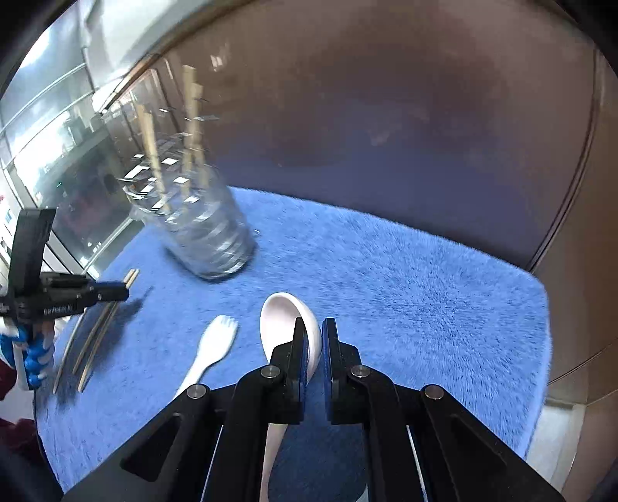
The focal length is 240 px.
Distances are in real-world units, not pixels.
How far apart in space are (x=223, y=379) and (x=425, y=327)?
0.165 meters

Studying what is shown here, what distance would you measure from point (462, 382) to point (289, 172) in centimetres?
30.4

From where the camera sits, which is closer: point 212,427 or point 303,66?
point 212,427

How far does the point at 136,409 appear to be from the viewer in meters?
0.144

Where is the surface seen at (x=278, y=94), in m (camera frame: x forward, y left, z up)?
(0.217, 0.040, 0.189)

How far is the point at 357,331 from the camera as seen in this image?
0.177m

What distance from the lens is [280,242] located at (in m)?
0.252

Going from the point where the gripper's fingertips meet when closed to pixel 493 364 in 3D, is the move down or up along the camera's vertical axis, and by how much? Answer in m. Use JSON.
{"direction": "down", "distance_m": 0.042}

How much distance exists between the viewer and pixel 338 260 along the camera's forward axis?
22.5 centimetres

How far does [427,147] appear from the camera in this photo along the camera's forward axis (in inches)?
7.39

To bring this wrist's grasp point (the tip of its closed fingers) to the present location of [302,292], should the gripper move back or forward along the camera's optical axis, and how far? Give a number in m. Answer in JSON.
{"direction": "forward", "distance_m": 0.078}

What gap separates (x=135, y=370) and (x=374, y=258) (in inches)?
10.54

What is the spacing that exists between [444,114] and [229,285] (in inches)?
10.18

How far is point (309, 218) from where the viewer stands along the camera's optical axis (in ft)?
0.888

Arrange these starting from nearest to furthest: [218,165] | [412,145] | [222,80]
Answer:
[412,145], [222,80], [218,165]

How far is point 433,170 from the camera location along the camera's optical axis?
0.201 meters

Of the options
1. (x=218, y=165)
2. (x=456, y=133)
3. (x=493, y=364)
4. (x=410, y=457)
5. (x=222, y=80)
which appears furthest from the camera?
(x=218, y=165)

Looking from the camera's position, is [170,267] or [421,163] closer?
[421,163]

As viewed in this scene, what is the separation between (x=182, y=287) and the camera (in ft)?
0.769

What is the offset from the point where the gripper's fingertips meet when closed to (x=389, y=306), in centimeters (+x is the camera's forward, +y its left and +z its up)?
(5.7, -6.0, 0.1)

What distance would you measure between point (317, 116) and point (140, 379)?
12.79 inches

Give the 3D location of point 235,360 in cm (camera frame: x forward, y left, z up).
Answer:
(17.4, 6.4, -7.9)

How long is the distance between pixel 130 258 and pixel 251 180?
23.3 centimetres

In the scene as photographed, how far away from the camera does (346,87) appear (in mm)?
180

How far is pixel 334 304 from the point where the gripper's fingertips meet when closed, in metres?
0.068

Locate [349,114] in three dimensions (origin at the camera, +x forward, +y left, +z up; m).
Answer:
(0.202, -0.035, 0.149)

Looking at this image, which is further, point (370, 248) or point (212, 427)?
point (370, 248)
